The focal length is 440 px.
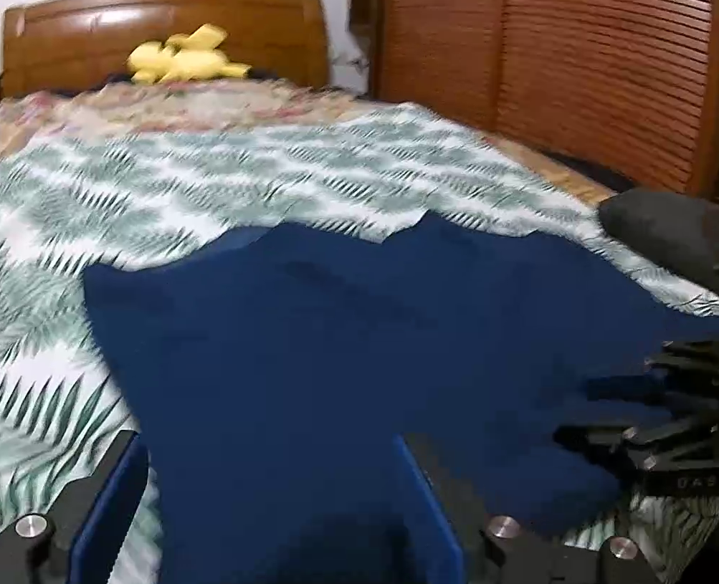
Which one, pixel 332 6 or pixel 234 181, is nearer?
pixel 234 181

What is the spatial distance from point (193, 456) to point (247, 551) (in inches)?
2.20

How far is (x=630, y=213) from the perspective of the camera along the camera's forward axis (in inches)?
22.40

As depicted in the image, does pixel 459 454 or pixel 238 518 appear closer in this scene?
pixel 238 518

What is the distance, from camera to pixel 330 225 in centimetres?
50.0

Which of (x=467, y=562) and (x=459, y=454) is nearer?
(x=467, y=562)

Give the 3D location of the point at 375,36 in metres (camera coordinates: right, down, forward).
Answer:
(0.121, -1.088, 1.680)

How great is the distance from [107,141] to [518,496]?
3.234 ft

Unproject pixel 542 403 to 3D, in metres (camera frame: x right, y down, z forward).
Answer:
(0.113, 0.064, 0.247)

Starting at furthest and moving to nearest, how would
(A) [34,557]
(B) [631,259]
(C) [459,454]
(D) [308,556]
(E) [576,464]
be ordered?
1. (B) [631,259]
2. (C) [459,454]
3. (E) [576,464]
4. (D) [308,556]
5. (A) [34,557]

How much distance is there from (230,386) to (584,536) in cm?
19.3

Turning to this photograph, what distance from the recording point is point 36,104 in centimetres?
115.3

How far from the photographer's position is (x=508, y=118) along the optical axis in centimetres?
119.2

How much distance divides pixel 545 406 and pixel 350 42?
224.5 cm

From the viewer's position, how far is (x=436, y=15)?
1.364 metres

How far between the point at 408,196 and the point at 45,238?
48.2 centimetres

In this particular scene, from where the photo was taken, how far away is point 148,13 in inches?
57.55

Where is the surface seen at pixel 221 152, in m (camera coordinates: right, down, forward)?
(-0.245, -0.261, 0.762)

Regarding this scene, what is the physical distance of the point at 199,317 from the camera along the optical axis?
27.5cm

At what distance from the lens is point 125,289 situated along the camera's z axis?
1.026 feet

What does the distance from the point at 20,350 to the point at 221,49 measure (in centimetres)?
181.9

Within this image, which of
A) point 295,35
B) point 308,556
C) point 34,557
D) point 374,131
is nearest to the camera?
point 34,557

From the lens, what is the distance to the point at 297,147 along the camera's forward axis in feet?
2.737
